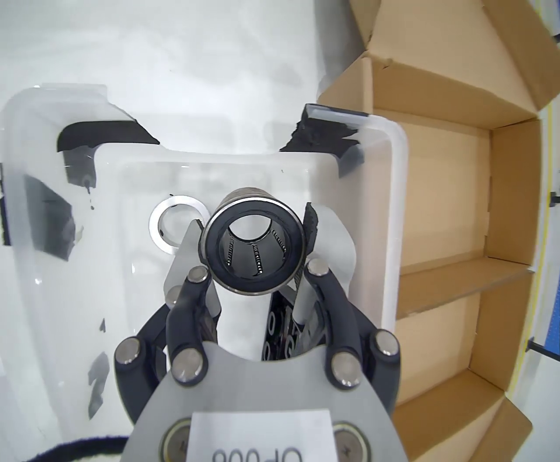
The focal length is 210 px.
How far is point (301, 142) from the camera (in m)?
0.135
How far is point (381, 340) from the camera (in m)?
0.071
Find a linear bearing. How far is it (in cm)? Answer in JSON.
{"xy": [257, 285], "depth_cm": 10.8}
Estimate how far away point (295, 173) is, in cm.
21.0
